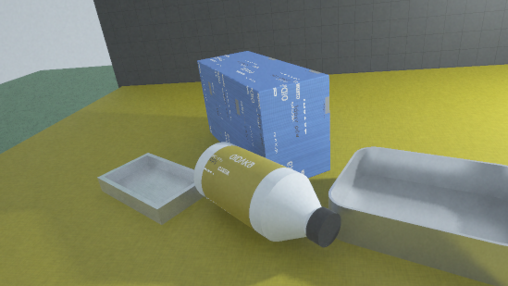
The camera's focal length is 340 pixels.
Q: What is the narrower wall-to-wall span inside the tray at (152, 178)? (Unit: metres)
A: 0.064 meters
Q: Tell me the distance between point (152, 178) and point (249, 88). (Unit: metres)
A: 0.184 meters
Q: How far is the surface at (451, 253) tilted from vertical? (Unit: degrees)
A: 0°
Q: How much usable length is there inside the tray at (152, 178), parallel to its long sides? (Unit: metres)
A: 0.116 meters
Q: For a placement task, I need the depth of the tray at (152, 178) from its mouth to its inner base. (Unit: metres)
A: 0.015 meters
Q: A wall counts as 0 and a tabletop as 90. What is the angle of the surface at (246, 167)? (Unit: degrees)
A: 73°
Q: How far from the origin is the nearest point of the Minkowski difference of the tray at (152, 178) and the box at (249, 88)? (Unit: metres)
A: 0.054 meters
